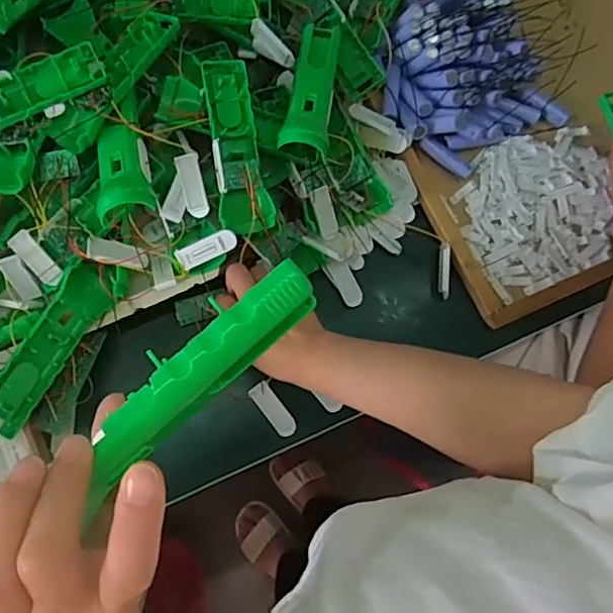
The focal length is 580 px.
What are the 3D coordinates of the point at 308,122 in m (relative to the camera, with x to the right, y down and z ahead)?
(0.001, -0.171, 0.531)

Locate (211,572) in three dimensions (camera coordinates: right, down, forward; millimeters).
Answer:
(-191, 522, 1156)

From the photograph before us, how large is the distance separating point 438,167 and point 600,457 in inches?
15.23

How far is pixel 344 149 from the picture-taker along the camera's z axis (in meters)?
0.57

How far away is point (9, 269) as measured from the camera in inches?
19.47

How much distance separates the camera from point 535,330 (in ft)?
2.02

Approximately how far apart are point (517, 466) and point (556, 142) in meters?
0.39

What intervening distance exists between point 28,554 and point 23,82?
1.384 feet

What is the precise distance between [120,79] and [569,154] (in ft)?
1.49

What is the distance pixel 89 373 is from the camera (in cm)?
52.9

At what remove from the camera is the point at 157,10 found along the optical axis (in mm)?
524

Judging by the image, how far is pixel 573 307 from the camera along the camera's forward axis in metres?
0.62

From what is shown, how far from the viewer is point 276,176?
56.3 centimetres

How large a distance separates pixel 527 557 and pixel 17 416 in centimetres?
39.3

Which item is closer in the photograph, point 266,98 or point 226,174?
point 226,174

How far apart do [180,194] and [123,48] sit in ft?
0.48

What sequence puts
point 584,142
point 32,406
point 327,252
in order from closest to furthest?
1. point 32,406
2. point 327,252
3. point 584,142

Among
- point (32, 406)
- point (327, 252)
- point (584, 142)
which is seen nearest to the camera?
point (32, 406)

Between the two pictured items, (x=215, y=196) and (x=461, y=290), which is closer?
(x=215, y=196)

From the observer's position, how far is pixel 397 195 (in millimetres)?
597

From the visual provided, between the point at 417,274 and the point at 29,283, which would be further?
the point at 417,274

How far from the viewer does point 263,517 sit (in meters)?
1.14

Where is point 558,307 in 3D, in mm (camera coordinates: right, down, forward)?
(254, -1, 619)
